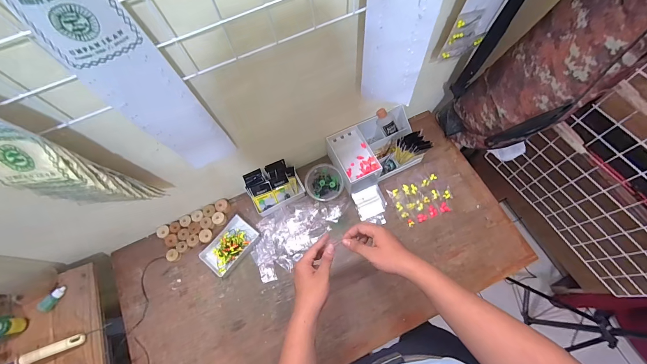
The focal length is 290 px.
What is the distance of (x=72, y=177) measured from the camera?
385mm

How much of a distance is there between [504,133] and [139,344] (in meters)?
0.966

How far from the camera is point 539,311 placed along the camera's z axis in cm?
129.6

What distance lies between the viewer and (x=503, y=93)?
0.617 meters

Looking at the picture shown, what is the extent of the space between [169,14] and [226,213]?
53.8cm

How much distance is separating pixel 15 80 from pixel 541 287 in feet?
5.898

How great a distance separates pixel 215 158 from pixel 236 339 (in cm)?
43.5

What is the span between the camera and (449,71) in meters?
0.781

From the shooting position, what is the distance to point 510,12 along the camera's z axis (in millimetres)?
533

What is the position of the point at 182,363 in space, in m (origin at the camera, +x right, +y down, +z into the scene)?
(-0.330, 0.427, 0.683)

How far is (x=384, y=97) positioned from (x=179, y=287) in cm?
67.0

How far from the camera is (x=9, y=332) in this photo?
61.4 cm

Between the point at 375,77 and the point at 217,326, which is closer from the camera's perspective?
the point at 375,77

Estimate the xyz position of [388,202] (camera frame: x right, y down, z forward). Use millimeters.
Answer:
(174, 55, 784)

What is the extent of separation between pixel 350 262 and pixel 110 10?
2.136ft

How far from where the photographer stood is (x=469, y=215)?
0.772 meters

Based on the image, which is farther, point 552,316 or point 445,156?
point 552,316

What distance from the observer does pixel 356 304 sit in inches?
28.15

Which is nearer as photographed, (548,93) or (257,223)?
(548,93)

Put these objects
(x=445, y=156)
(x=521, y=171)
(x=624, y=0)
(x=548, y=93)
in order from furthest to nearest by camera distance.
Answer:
(x=521, y=171)
(x=445, y=156)
(x=548, y=93)
(x=624, y=0)

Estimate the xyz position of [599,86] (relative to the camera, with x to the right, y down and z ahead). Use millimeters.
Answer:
(429, -148, 452)

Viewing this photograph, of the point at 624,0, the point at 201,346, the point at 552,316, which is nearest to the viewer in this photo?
the point at 624,0

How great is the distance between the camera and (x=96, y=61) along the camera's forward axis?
31.2 cm
